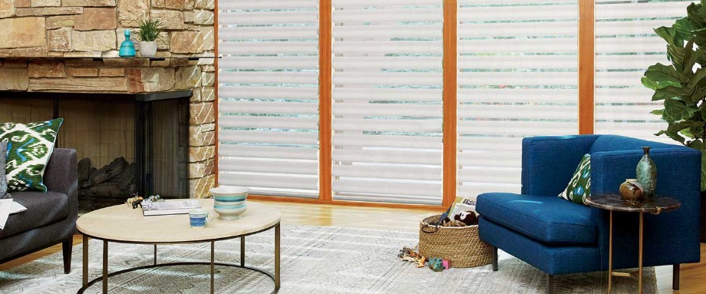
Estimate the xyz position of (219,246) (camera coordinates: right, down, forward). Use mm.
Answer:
(-827, 620, 5202)

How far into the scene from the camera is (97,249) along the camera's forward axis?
5185 mm

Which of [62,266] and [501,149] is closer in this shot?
[62,266]

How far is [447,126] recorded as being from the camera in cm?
647

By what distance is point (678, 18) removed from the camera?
5.85 m

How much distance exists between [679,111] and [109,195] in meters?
4.00

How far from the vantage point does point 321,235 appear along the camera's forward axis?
5609 millimetres

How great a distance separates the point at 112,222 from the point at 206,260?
91cm

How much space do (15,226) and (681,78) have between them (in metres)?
4.02

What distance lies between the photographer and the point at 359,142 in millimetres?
6712

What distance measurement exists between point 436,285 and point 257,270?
0.99 metres

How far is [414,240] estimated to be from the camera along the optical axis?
5.42 m

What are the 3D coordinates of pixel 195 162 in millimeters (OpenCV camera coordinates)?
(-1289, 125, 6844)

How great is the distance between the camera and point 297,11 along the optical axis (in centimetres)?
682

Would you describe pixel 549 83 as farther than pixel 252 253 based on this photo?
Yes

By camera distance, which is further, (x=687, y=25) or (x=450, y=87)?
(x=450, y=87)

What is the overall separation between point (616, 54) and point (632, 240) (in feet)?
7.99

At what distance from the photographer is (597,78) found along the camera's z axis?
6070 millimetres

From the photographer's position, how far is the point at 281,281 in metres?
4.39

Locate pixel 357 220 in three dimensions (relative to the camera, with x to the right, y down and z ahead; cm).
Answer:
(3, 55, 618)

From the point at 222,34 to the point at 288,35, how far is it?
1.97 ft
